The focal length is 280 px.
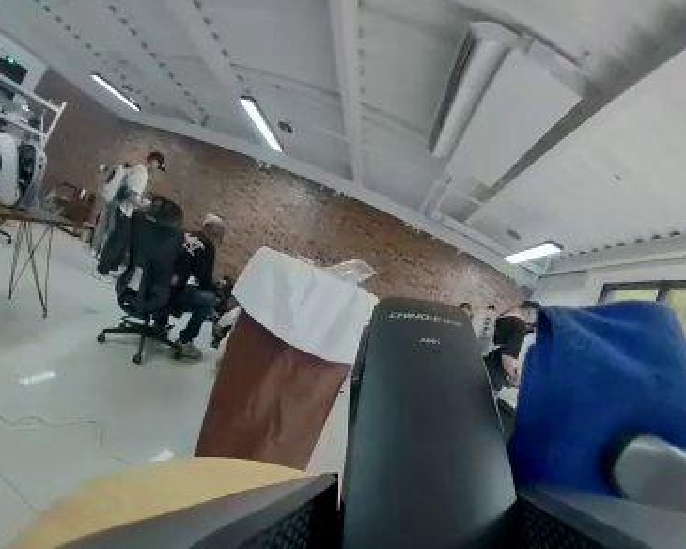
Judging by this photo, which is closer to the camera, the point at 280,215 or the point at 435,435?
the point at 435,435

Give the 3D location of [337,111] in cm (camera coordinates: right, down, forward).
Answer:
(-12.4, -184.6, 322.0)

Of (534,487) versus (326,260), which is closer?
(534,487)

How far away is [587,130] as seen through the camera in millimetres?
1445

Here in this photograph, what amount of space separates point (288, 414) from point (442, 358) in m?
0.881

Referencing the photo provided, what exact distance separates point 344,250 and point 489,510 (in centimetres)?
430.8

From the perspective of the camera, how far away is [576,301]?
289.8 cm

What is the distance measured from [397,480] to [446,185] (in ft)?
11.083

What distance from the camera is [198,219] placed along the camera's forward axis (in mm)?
4570

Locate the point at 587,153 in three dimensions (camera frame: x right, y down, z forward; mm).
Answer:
(1832, -1102, 1740)

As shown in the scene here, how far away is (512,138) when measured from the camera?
1806 millimetres

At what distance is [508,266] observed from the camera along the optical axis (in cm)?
408.8

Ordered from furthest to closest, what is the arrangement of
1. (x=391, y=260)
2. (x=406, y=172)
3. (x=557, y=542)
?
1. (x=391, y=260)
2. (x=406, y=172)
3. (x=557, y=542)

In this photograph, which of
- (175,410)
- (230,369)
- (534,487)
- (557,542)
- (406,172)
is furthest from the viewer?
(406,172)

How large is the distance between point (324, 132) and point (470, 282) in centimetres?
299.1

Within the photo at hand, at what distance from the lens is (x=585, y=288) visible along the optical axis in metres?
2.807

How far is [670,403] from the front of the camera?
49 mm

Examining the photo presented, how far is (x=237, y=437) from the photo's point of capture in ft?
2.696

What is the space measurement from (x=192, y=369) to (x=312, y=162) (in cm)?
345.4

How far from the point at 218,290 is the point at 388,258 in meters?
2.452

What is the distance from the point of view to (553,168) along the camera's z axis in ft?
7.023

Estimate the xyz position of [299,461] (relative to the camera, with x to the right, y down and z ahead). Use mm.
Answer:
(-182, 639, 874)

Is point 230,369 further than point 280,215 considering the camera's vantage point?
No
